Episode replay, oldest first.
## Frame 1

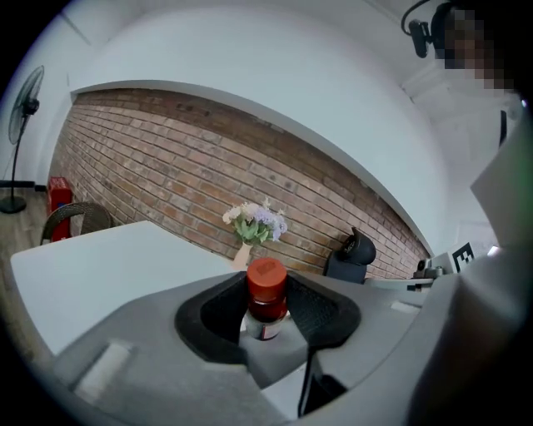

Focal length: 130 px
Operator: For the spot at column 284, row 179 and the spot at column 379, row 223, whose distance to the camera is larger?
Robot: the spot at column 379, row 223
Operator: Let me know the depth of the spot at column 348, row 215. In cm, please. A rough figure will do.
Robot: 67 cm
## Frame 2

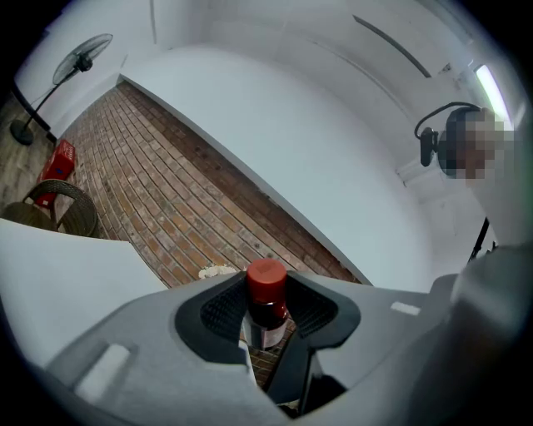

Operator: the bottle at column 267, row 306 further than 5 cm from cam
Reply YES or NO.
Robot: YES
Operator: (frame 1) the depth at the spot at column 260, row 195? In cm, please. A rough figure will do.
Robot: 59 cm
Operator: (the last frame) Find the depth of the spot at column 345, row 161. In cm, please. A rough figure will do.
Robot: 78 cm
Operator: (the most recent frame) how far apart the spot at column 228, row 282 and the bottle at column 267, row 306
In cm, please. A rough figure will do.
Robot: 4 cm
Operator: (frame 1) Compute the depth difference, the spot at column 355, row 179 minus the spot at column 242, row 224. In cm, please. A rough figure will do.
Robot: 15 cm
